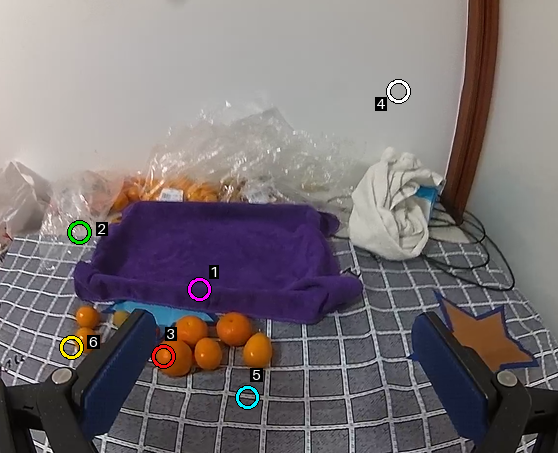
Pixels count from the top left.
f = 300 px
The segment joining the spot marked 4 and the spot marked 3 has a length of 24.9 inches.
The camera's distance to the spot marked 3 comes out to 11.1 inches.
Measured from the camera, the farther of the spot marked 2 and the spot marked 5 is the spot marked 2.
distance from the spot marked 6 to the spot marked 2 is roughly 10.1 inches
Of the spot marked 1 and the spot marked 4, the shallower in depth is the spot marked 1.
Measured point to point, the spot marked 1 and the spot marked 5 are 5.6 inches apart.
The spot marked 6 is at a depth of 11.9 inches.
